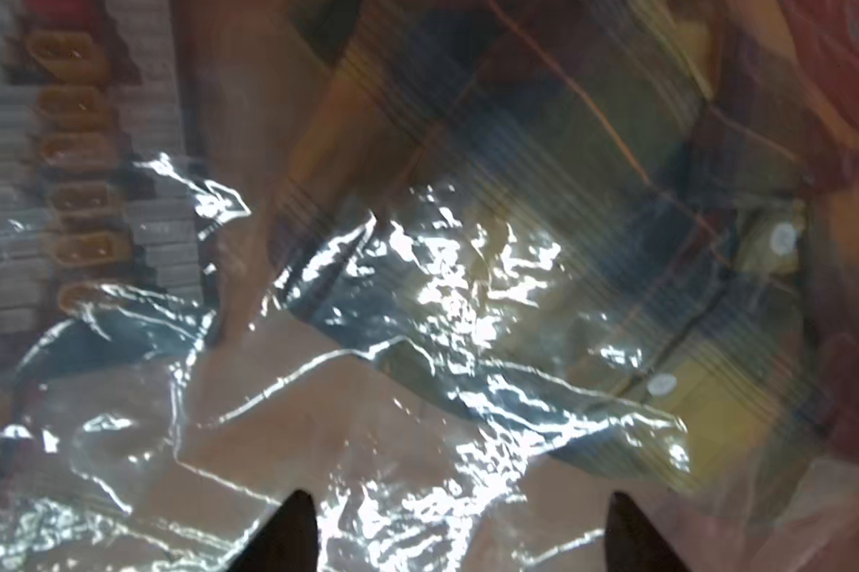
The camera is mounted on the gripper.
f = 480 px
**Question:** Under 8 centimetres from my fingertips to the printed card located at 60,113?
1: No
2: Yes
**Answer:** 1

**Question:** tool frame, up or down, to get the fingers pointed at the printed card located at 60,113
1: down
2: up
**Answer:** 2

